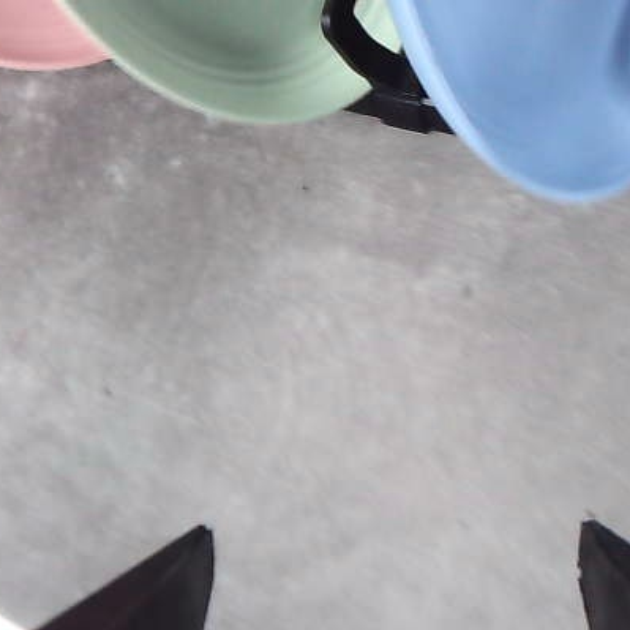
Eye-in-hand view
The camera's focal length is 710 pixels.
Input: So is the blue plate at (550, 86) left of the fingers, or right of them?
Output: right
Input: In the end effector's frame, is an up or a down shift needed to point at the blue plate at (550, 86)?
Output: up
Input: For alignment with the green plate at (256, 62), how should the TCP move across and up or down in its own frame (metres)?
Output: left 0.059 m, up 0.087 m
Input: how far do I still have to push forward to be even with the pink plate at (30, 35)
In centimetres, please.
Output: about 28.2 cm
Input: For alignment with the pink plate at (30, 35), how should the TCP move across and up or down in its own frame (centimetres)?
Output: left 17.7 cm, up 10.1 cm
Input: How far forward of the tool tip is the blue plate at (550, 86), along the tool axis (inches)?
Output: about 7.2 in
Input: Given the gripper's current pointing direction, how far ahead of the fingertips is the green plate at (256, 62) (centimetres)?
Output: about 22.9 cm
